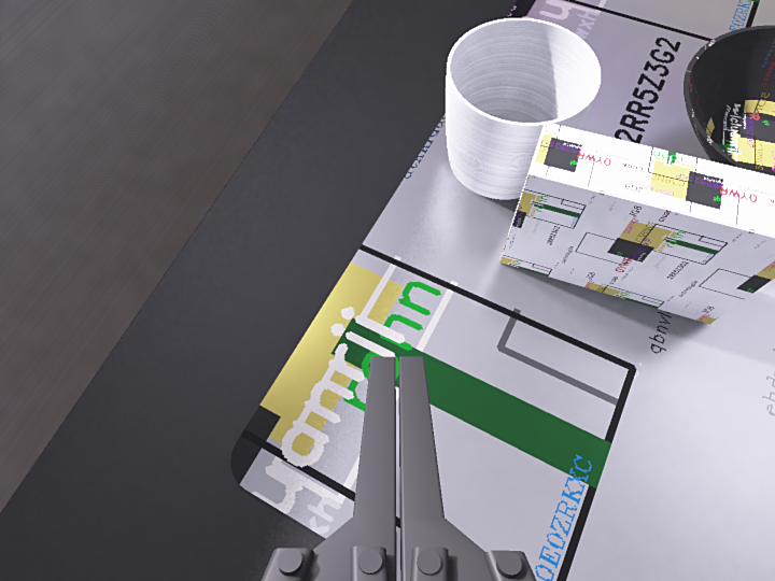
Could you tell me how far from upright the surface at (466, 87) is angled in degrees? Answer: 5°
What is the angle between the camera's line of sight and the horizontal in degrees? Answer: 64°
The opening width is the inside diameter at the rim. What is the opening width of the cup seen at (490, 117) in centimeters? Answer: 7.4 cm
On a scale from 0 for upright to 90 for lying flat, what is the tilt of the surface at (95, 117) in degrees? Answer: 0°
